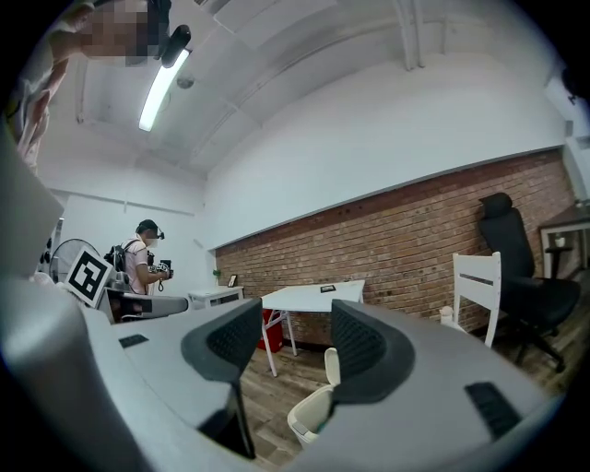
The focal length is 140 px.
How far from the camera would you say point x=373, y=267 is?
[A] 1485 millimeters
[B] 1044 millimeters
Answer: B
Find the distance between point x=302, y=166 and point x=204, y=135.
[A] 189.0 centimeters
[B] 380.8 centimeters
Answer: A
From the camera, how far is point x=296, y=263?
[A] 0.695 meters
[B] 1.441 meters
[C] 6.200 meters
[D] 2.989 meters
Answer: B
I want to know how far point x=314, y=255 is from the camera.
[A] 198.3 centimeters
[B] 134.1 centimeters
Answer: B
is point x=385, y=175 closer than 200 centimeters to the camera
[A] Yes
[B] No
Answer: A
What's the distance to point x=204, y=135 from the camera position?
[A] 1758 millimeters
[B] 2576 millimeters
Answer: A
